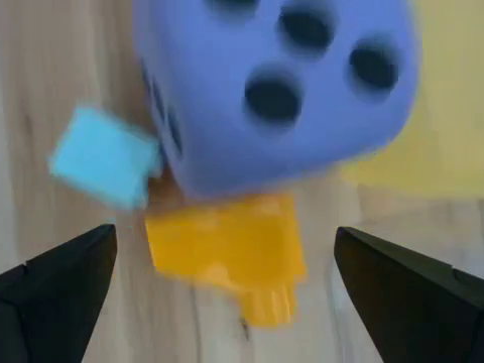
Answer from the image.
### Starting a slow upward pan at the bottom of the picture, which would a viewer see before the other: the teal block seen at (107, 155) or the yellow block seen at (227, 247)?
The yellow block

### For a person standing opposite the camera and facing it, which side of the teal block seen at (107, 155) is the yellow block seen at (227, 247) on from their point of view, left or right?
Left

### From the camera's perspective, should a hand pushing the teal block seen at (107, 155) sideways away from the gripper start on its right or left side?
Right

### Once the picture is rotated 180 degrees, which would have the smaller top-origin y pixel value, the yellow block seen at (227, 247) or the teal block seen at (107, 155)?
The yellow block

